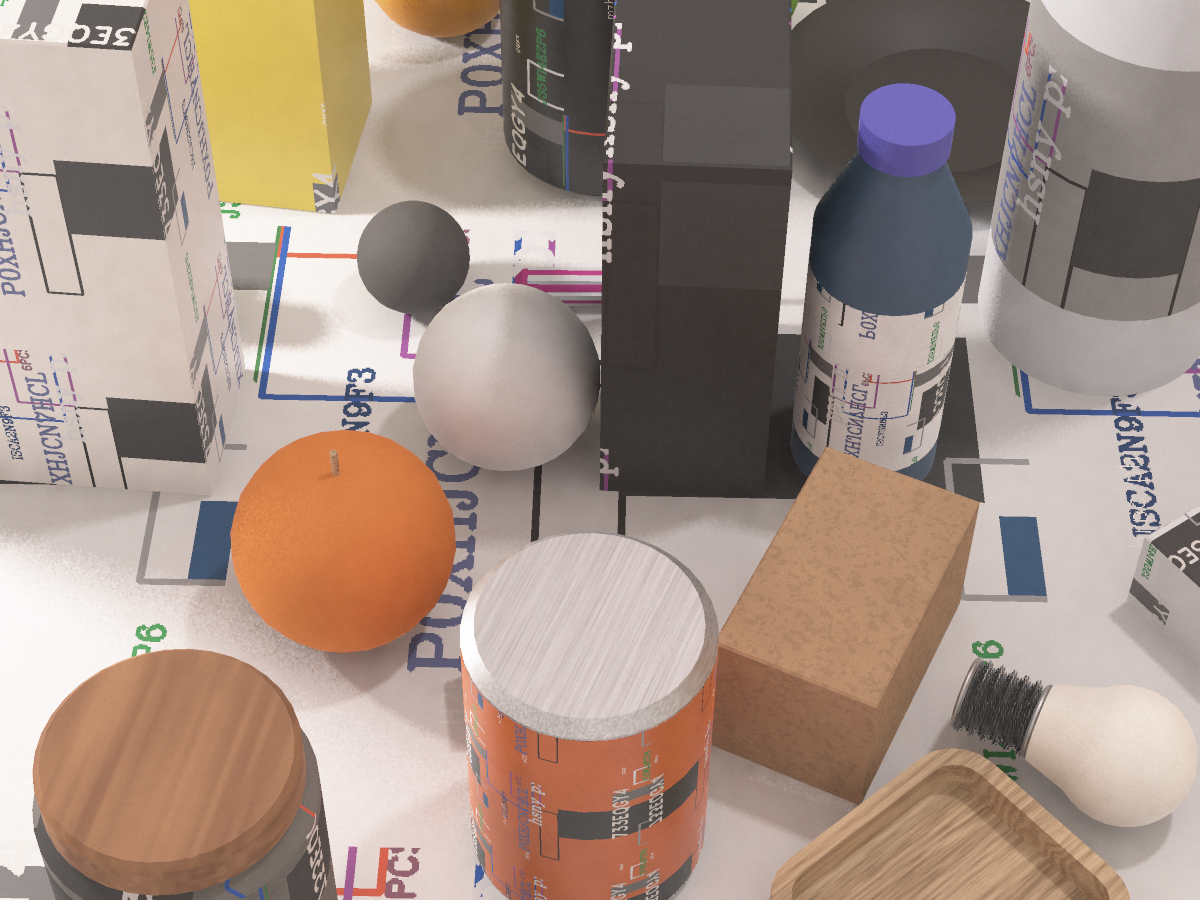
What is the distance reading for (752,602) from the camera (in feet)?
2.44

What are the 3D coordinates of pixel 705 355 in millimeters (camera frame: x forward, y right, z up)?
(791, 35, 32)

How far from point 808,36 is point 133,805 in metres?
0.51

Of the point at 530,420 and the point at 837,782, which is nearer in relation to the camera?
the point at 837,782

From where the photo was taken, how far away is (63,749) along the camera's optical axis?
0.63 m

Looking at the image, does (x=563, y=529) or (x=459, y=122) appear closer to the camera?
(x=563, y=529)

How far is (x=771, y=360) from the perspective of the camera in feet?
2.60

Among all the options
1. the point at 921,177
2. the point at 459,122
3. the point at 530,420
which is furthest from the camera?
the point at 459,122

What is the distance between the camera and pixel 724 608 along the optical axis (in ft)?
2.67

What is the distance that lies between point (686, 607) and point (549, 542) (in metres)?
0.05

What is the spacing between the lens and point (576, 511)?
840mm

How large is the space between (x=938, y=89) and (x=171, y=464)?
36.7cm

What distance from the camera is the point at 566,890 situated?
2.329 ft

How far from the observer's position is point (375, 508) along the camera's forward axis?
75.6cm

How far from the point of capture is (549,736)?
0.65 metres

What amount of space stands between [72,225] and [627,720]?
0.25 m

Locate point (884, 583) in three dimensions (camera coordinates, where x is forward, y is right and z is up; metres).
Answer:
(0.749, 0.090, -0.042)
